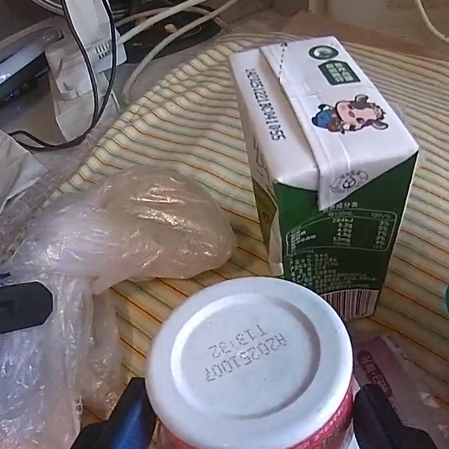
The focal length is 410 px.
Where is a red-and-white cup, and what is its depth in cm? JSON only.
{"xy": [255, 390], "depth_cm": 10.1}
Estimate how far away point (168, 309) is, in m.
0.188
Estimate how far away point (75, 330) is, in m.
0.166
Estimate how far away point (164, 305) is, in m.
0.189
